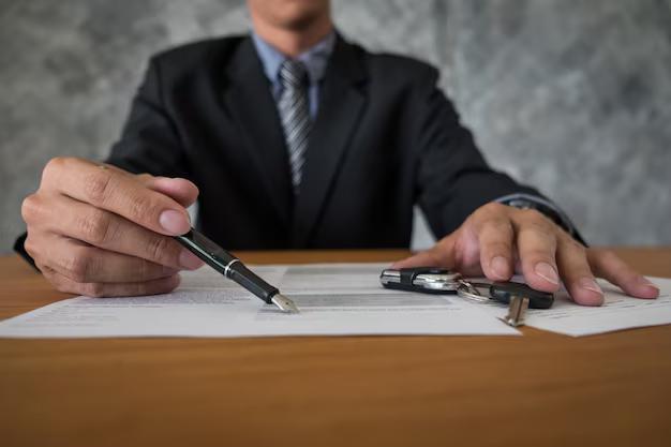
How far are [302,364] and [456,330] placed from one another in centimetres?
11

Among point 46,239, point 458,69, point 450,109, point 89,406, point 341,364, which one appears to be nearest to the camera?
point 89,406

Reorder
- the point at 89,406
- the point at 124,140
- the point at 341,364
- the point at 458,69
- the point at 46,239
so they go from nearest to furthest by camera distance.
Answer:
the point at 89,406 → the point at 341,364 → the point at 46,239 → the point at 124,140 → the point at 458,69

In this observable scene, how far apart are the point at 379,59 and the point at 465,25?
1.32m

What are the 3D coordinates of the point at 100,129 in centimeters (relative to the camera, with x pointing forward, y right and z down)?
(225, -104, -42)

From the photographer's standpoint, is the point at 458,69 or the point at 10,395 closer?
the point at 10,395

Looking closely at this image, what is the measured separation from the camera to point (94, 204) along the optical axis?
450mm

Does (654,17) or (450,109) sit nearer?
(450,109)

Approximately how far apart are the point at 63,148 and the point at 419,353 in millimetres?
2346

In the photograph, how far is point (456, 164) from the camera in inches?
41.5

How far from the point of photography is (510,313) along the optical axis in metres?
0.36

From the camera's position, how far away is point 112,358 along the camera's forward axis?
28 centimetres

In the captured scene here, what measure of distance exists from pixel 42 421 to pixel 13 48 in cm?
247

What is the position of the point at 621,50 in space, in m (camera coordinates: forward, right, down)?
(2.45, 1.38, -0.83)

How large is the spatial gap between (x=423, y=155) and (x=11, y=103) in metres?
1.93

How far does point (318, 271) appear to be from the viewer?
62cm

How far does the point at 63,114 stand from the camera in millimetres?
2223

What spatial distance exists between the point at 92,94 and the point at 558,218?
6.94 ft

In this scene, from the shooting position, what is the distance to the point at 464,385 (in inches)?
9.4

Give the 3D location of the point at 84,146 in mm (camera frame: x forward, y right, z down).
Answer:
(2240, -1109, -340)

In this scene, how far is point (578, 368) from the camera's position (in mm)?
264

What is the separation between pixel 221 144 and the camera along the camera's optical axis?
1129 mm

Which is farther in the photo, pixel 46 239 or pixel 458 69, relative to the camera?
pixel 458 69
